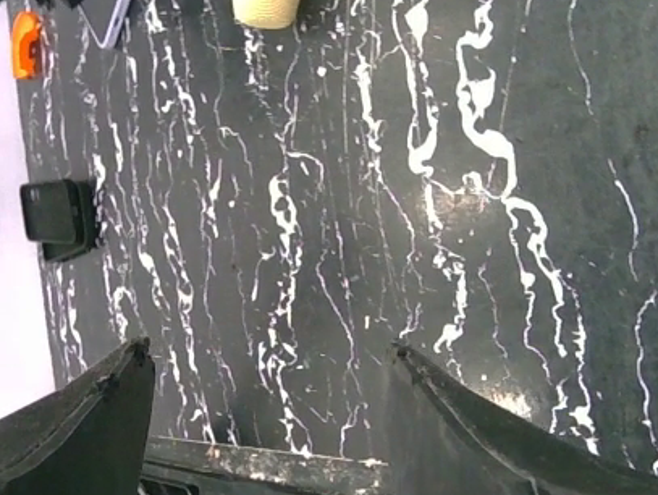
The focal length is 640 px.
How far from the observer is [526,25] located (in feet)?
1.04

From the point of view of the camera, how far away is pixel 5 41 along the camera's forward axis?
36.16 inches

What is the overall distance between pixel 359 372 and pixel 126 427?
0.997 feet

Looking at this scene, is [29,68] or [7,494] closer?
[7,494]

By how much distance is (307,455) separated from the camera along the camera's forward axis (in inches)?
17.96

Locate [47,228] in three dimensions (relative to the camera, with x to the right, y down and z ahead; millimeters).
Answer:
(-349, -23, 758)

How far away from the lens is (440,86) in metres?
0.35

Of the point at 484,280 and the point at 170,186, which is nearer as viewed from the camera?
the point at 484,280

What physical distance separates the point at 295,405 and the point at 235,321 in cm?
9.0

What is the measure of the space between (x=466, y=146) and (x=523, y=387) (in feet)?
0.42

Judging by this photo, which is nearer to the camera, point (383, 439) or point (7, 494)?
point (7, 494)

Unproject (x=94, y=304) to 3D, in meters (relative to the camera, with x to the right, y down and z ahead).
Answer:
(-0.274, 0.067, 0.717)

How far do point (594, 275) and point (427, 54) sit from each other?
14.9 centimetres

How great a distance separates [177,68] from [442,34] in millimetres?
283

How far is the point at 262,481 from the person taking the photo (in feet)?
1.65

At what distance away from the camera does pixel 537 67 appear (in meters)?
0.31

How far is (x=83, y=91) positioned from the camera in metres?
0.70

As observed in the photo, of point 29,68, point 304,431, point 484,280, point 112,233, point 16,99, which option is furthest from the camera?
point 16,99

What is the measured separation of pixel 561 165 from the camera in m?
0.31

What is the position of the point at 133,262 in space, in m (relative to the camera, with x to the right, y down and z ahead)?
(-0.201, 0.016, 0.637)

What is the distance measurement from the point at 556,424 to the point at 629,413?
0.04m

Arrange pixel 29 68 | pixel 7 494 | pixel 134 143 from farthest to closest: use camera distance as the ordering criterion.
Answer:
pixel 29 68, pixel 134 143, pixel 7 494

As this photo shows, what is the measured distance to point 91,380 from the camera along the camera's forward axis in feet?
0.36
